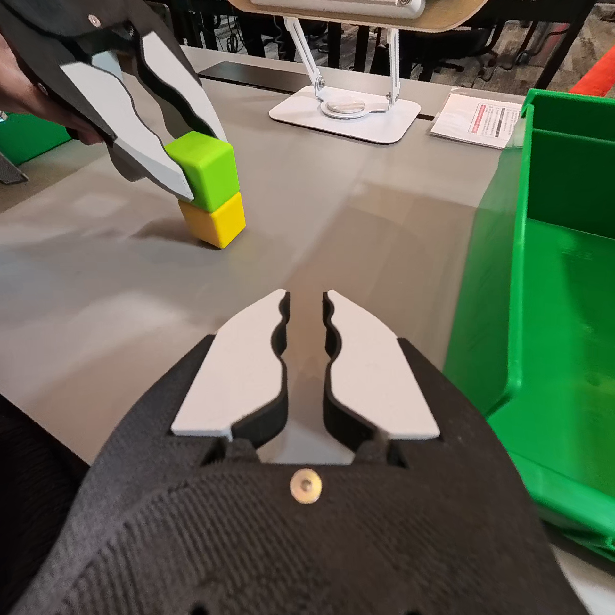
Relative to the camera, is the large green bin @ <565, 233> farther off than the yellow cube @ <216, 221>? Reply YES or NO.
YES
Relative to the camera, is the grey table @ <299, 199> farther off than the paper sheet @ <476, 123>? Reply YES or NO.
NO
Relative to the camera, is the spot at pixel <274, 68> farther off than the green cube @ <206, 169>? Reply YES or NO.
YES
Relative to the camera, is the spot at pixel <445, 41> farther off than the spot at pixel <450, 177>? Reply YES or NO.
YES
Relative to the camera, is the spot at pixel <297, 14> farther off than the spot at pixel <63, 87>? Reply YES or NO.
YES
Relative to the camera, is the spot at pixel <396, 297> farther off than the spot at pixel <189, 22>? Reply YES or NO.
NO
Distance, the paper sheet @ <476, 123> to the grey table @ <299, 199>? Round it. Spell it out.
thirty-four centimetres
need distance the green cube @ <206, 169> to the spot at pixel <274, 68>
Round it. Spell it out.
fifty-eight centimetres
